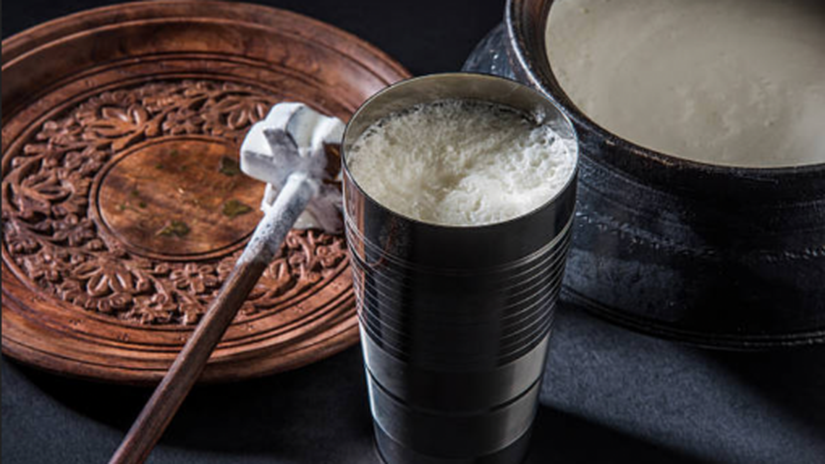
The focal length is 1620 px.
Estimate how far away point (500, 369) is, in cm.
61.9
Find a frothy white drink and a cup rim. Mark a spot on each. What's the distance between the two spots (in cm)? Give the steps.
Frothy white drink: at (461, 164), depth ≈ 59.5 cm
Cup rim: at (465, 76), depth ≈ 60.5 cm
Gap across the image ≈ 3.3 cm
Depth gap = 60.5 - 59.5 = 1.0 cm
Distance = sqrt(gap across the image^2 + depth gap^2) = sqrt(3.3^2 + 1.0^2) = 3.4 cm
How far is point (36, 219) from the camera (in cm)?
75.9
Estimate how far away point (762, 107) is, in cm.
68.6
